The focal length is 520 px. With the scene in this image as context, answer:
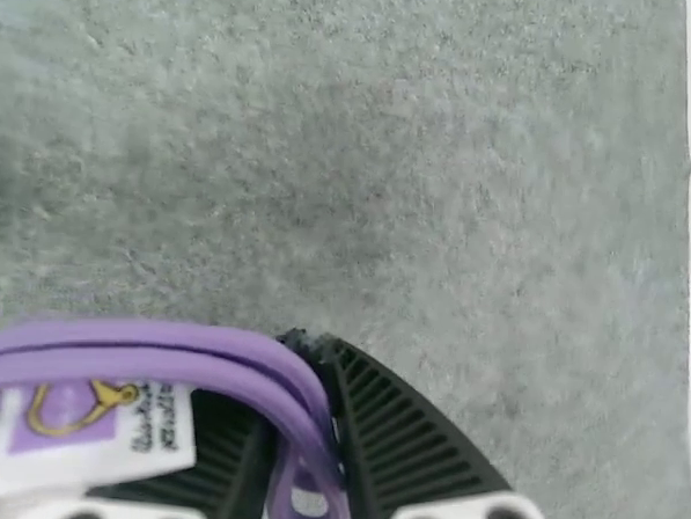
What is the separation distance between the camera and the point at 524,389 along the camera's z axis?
0.356 metres

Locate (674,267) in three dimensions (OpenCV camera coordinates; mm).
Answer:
(274, 6, 433)

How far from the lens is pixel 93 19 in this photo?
261 millimetres

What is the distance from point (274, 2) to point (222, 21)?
3.4cm

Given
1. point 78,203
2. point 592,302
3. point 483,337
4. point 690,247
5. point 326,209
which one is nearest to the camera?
point 78,203

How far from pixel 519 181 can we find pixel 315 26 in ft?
0.568

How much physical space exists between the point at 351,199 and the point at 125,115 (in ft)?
0.422

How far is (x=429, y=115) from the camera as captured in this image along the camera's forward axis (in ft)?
1.118

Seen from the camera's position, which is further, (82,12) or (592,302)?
(592,302)

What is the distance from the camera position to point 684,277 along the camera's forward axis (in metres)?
0.437

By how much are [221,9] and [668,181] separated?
1.237ft

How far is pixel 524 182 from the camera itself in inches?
14.59

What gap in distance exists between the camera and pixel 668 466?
1.348 ft

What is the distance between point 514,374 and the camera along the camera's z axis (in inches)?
13.92

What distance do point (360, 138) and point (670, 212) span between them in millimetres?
290

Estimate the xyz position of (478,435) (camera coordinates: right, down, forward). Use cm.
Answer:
(8.6, 11.4, 33.8)

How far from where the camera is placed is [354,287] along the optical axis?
1.017 ft

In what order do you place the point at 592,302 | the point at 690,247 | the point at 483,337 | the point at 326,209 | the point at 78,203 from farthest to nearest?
the point at 690,247, the point at 592,302, the point at 483,337, the point at 326,209, the point at 78,203

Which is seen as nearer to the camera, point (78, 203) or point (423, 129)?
point (78, 203)

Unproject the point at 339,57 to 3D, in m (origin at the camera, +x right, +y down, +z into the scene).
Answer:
(-0.003, -0.122, 0.316)

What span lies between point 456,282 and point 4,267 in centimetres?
24.9

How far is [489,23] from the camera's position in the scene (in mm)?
368
